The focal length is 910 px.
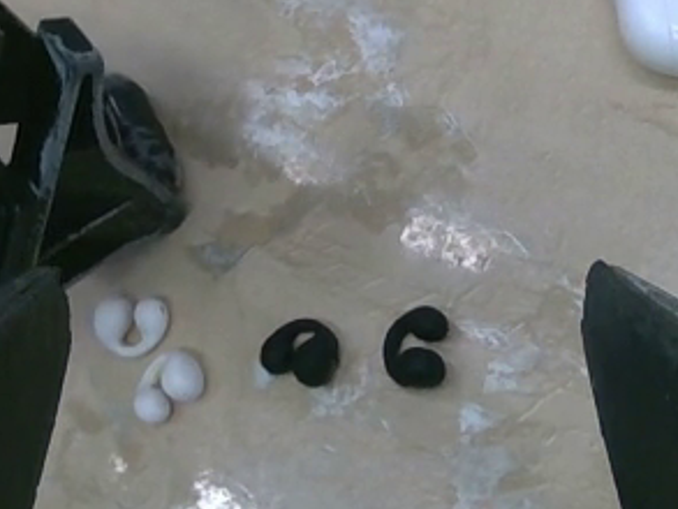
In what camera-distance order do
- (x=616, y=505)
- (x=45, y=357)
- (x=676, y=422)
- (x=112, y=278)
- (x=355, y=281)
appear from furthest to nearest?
(x=112, y=278)
(x=355, y=281)
(x=616, y=505)
(x=45, y=357)
(x=676, y=422)

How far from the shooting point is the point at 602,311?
138 millimetres

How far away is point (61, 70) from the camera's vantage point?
0.789 feet

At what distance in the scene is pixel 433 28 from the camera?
33.0 centimetres

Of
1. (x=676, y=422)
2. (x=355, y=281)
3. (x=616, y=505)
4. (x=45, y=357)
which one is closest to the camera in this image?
(x=676, y=422)

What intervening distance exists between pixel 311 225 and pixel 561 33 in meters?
0.111

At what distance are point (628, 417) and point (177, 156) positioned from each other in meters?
0.260

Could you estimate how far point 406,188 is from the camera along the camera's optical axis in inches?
12.57

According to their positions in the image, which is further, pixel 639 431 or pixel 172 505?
pixel 172 505

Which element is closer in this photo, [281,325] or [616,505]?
[616,505]

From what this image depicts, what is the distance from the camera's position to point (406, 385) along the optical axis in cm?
29.7

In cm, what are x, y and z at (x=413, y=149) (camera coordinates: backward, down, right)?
(-32.2, -3.8, 2.6)

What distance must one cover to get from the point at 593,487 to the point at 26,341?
19.8 centimetres

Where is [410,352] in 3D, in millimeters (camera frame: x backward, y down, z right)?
(-295, 31, 23)

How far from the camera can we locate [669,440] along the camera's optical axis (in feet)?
0.367

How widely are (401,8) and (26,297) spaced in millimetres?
242

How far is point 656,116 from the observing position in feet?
0.963

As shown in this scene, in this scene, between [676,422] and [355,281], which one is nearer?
[676,422]

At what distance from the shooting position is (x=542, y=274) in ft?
0.968

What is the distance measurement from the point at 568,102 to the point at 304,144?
0.097 meters

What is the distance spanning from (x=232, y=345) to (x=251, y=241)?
3.8 centimetres

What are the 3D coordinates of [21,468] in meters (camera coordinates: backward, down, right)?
(-0.127, 0.029, -0.043)

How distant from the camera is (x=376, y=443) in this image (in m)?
0.302
